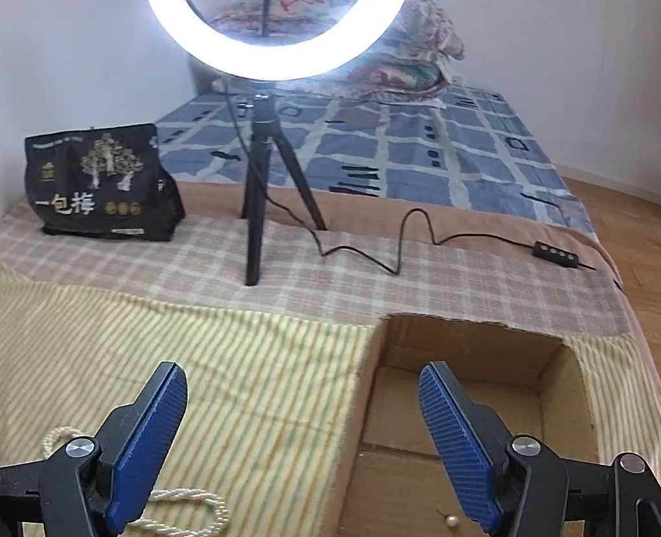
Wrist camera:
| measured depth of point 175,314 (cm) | 38 |
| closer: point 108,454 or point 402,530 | point 108,454 |
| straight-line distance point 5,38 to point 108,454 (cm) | 73 |
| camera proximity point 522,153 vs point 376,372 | point 376,372 |
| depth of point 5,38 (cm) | 41 |
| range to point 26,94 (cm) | 50 |
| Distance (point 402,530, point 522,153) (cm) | 86 |
